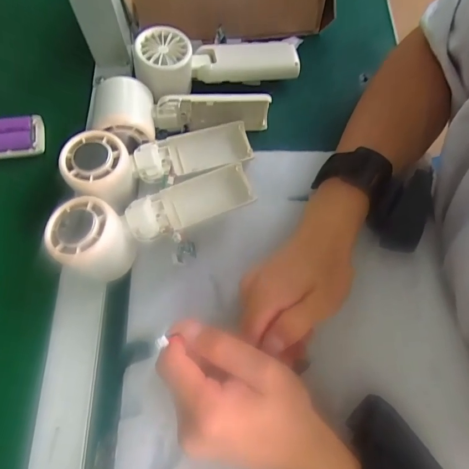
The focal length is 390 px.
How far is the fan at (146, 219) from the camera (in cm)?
32.2
